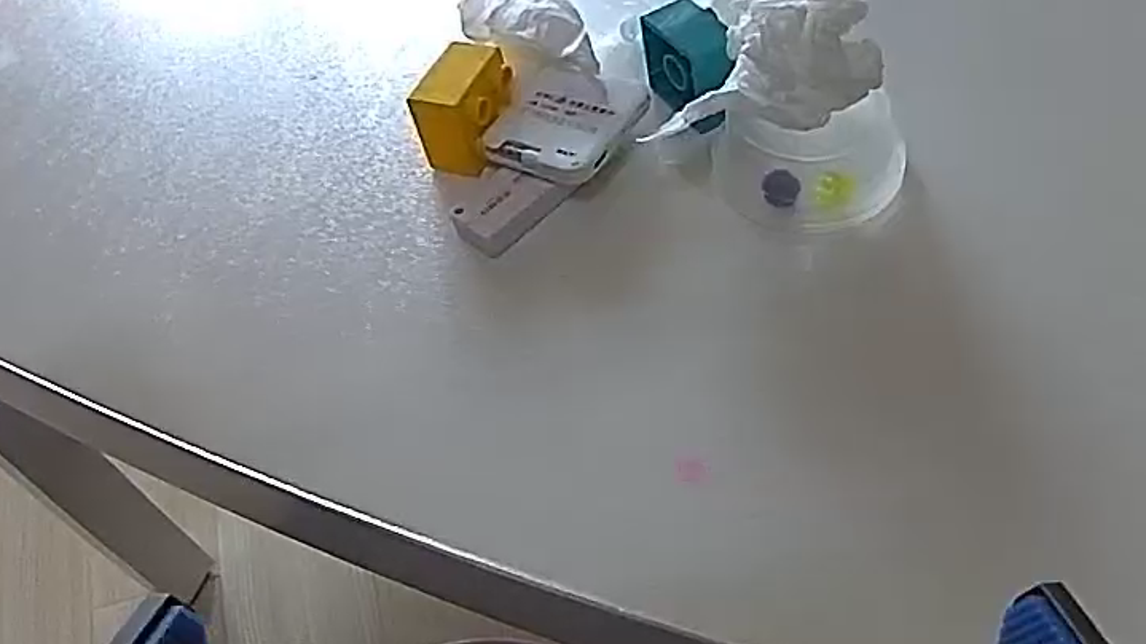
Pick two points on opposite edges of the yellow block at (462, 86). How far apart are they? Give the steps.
Actual size ≈ 4.3 cm
Edges: (433, 166), (478, 43)
Size in the image = √((478 - 433)² + (166 - 43)²) = 131 px
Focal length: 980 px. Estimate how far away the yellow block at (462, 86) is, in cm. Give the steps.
Depth = focal length · actual size / size in the image = 980 · 4.3 / 131 = 32.2 cm
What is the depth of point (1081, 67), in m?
0.314
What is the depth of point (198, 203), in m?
0.339
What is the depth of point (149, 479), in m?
0.809
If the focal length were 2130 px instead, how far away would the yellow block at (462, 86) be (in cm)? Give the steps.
Depth = focal length · actual size / size in the image = 2130 · 4.3 / 131 = 69.9 cm
